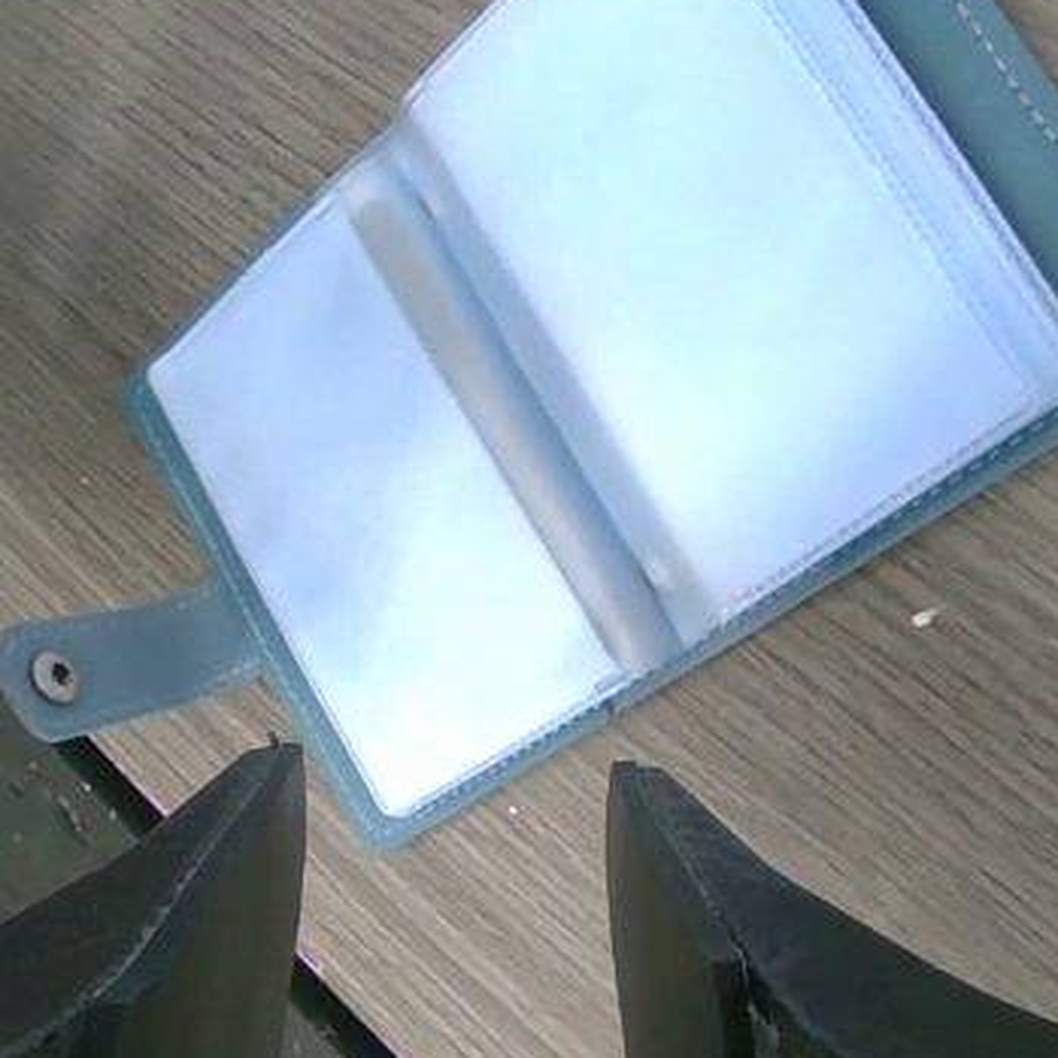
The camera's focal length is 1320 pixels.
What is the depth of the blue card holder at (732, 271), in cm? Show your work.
Actual span ≈ 17.7 cm
Opposite edges: (1, 680), (1027, 51)
Apparent span = √((1027 − 1)² + (680 − 51)²) = 1203 px
Distance from the camera = focal length × actual span ÷ apparent span = 1320 × 17.7 ÷ 1203 = 19.4 cm
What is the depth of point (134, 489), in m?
0.266
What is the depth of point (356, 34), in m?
0.225
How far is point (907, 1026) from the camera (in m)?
0.074
